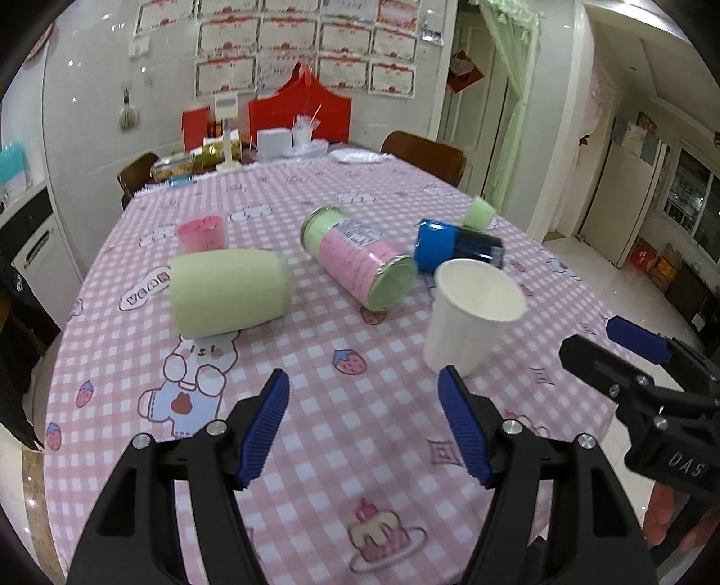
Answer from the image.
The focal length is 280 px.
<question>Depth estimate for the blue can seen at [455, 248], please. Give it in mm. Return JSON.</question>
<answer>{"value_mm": 308}</answer>
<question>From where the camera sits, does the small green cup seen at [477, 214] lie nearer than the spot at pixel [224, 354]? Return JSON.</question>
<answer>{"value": false}</answer>
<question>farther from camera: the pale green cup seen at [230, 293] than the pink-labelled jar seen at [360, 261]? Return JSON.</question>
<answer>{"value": false}</answer>
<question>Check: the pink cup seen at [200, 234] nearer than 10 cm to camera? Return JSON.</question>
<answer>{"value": false}</answer>
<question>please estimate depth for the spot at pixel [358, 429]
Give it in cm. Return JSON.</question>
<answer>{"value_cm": 19.3}</answer>
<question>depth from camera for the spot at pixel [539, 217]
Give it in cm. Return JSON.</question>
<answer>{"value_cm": 187.3}</answer>
